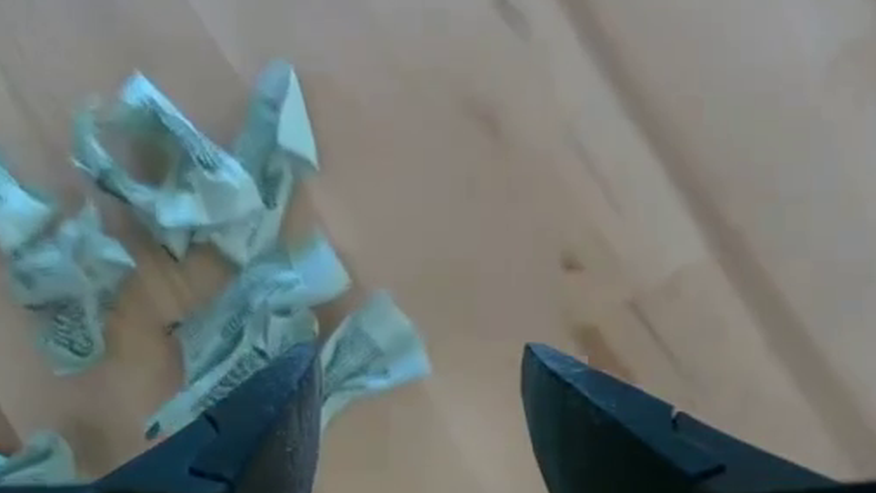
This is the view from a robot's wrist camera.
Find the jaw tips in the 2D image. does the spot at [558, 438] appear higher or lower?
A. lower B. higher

A.

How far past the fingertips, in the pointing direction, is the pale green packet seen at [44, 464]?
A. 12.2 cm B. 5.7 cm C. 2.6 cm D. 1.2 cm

B.

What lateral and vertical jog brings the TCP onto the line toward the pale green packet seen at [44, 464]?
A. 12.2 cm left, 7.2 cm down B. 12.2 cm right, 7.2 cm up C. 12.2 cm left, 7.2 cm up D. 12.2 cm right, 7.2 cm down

A.

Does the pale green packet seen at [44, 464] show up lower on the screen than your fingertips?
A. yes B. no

A.

